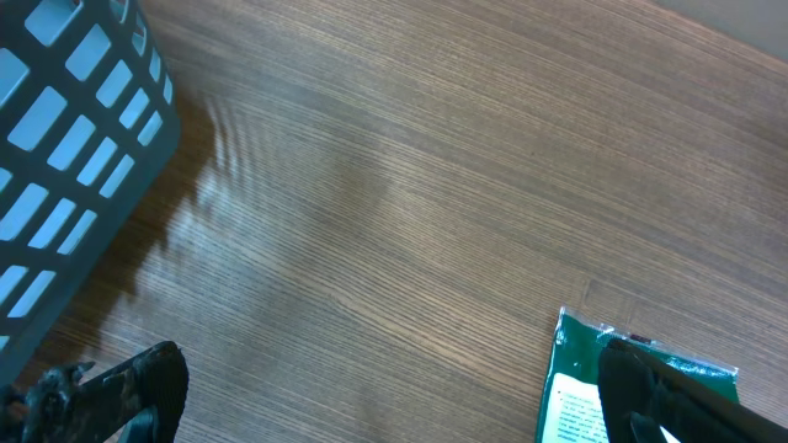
Relative to the gripper, how far over to the left or right is the large dark green packet @ (581, 337)? I need it in centimetres. Use signs: + is left.
-13.0
Forward gap along the gripper's axis between gripper tips and the large dark green packet @ (581, 337)? I need it in centimetres.
14.1
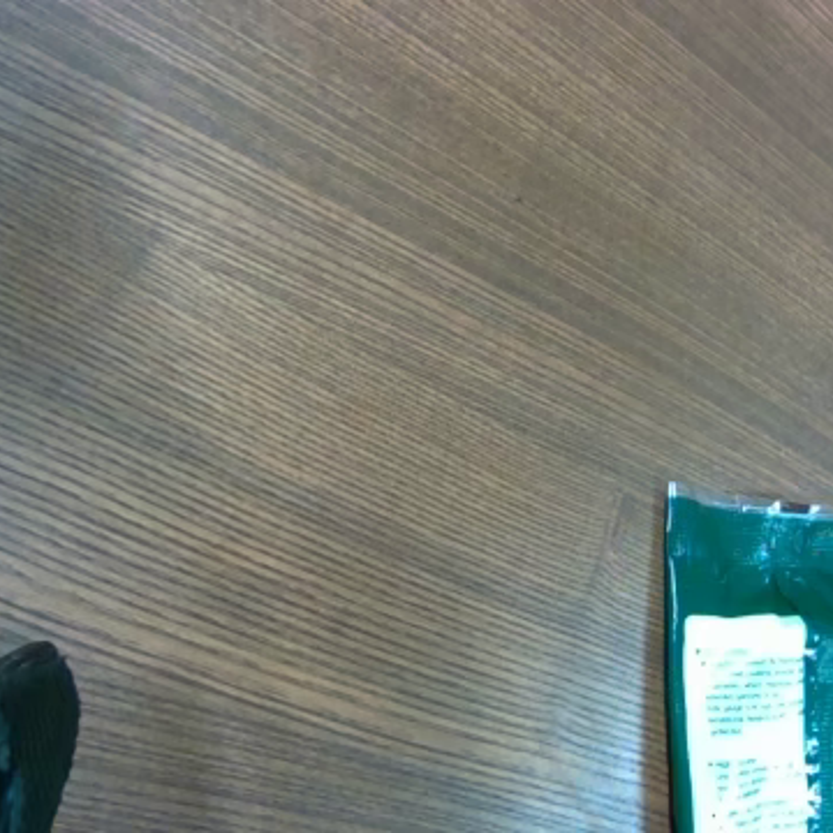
Relative to the gripper, how far over to the left or right is the green packet @ (792, 581)? I need it in centimetres. Positive means left.
-12.2
Forward gap along the gripper's axis between gripper tips and the green packet @ (792, 581)? I need it in centimetres.
15.4
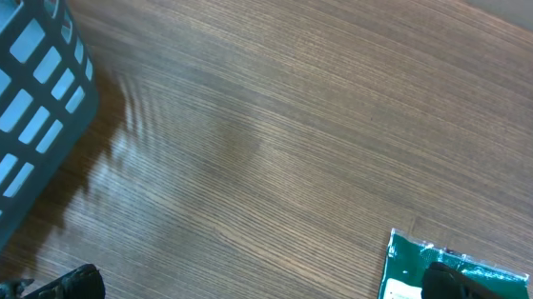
Relative to the gripper, how far over to the left or right is the basket @ (28, 91)? I need it in centimetres. Count left as positive.
+14.3
Forward gap along the gripper's axis between gripper tips and the basket @ (28, 91)? I need it in centimetres.
11.8
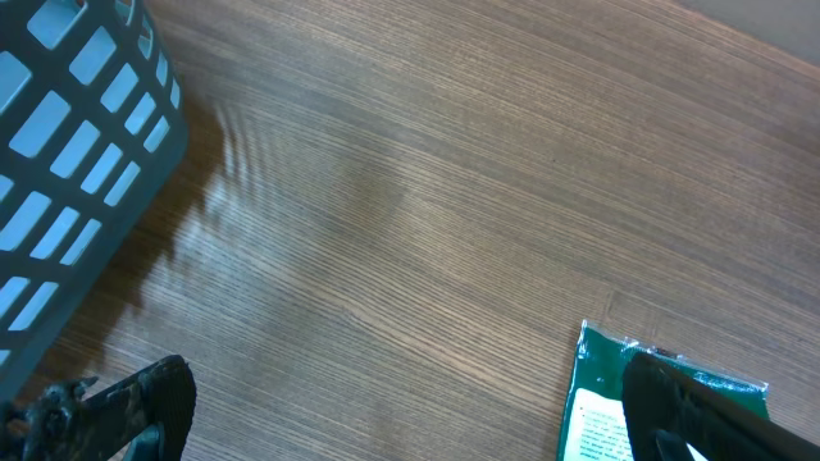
Relative to the gripper, how far over to the left or right is the green packet @ (593, 441)? I need it in centimetres. Use signs: + is left.
-11.5
Forward gap along the gripper's axis between gripper tips and the green packet @ (593, 441)? I need it in centimetres.
10.4
